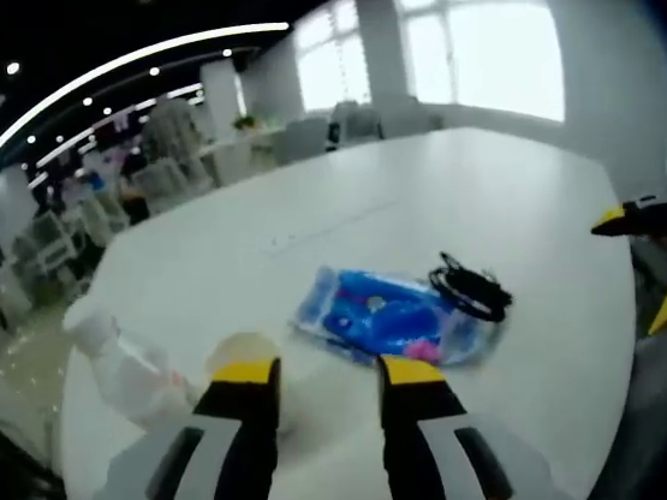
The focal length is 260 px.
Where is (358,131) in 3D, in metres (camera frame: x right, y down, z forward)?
(0.247, -1.127, 2.246)

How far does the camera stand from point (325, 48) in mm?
3096

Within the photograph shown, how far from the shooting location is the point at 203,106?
14.202ft

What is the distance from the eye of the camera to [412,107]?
4.910ft

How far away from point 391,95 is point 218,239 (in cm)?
305.4

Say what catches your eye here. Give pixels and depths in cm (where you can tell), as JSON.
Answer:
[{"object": "white table", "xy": [447, 198], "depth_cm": 55.0}, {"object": "clear plastic bottle", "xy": [123, 364]}, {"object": "cream paper cup", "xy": [238, 352], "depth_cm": 17.2}]

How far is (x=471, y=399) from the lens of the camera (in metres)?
0.183

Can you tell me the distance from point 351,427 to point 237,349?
0.120 metres

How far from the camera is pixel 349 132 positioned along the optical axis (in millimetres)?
2230

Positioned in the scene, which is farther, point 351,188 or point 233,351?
point 351,188

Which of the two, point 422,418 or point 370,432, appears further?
point 370,432

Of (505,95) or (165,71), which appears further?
(165,71)

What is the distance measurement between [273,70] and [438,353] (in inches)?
230.47

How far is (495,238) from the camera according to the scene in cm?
39.3

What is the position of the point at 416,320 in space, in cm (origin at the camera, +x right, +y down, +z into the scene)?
(8.5, 7.1, 24.3)

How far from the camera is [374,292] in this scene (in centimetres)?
26.5

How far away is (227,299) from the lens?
0.348 metres

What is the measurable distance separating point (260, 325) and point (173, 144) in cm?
237.7
